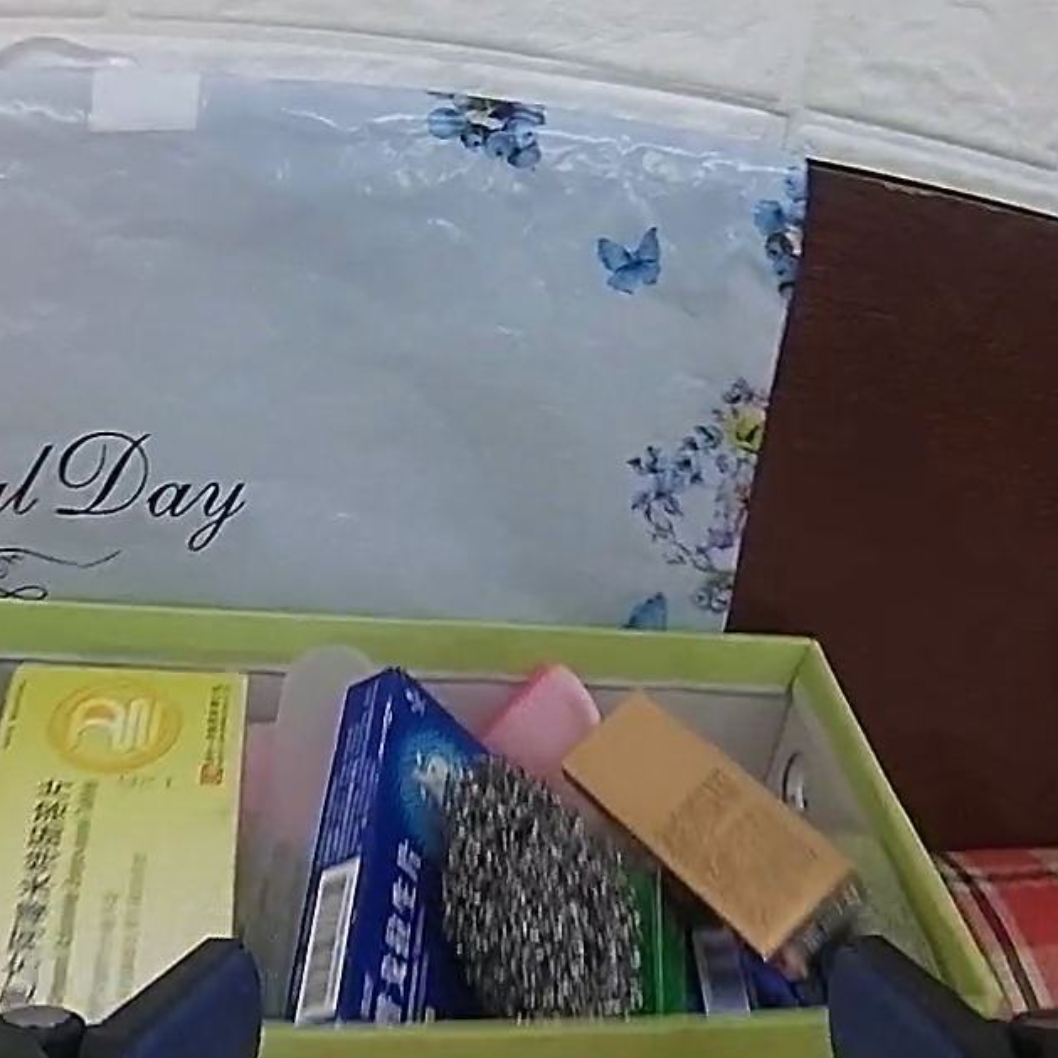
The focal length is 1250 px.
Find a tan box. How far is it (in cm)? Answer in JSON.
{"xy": [715, 830], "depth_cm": 30.7}
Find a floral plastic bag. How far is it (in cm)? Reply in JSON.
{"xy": [59, 359], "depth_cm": 32.6}
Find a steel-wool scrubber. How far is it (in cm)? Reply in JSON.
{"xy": [539, 888], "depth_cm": 28.4}
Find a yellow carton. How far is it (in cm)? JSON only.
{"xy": [110, 813], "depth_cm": 29.1}
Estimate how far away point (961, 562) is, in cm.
41.3
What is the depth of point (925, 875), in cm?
31.6
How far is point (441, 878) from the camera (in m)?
0.297
